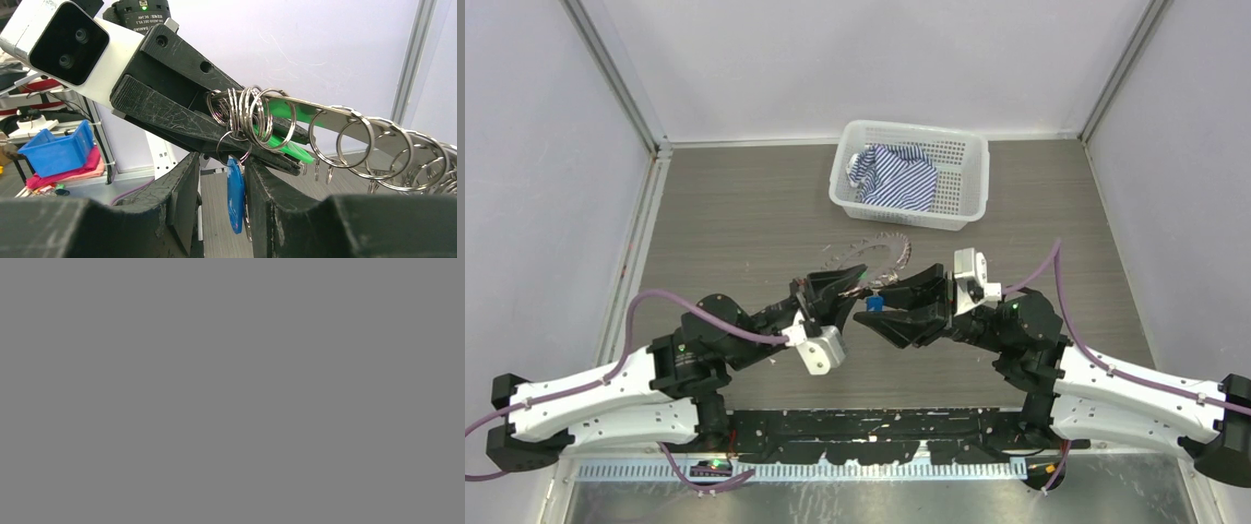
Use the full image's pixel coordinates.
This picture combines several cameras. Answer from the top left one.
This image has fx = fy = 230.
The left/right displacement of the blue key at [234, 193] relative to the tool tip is 8 mm right.
